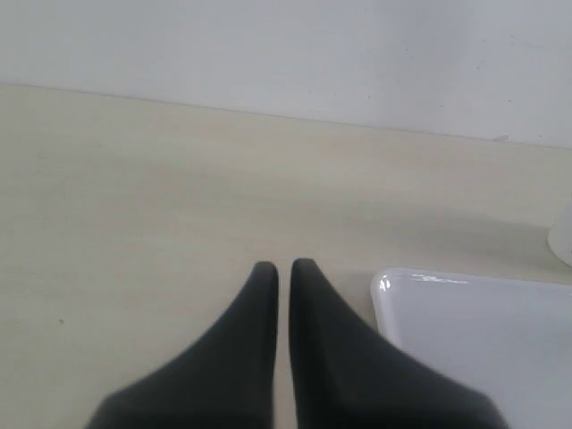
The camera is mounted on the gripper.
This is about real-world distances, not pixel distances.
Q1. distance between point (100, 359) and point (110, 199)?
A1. 19.3 centimetres.

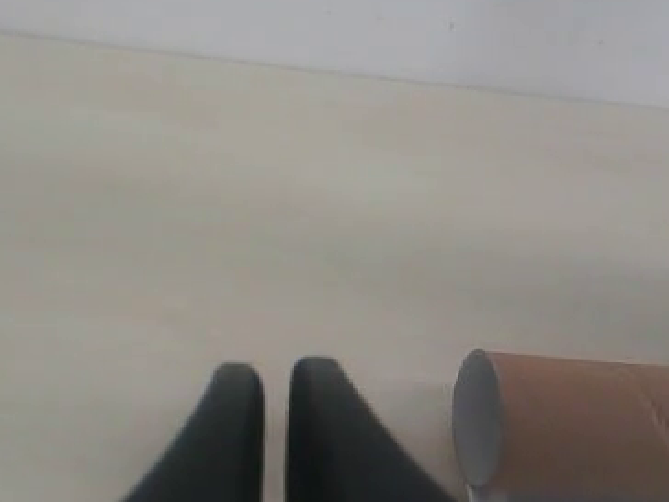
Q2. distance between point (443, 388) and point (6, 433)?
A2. 18.5 centimetres.

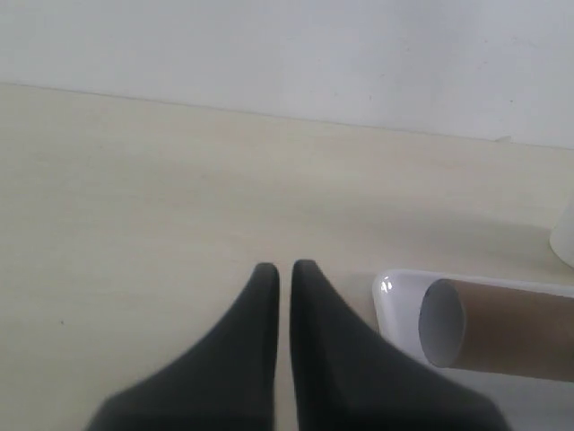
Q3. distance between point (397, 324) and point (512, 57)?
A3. 44.2 centimetres.

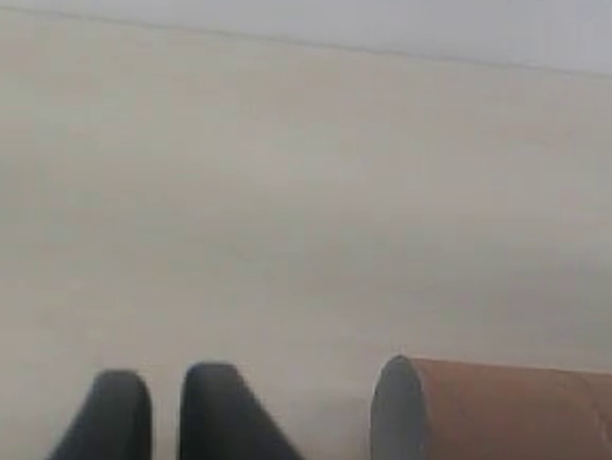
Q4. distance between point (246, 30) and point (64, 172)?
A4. 20.5 centimetres.

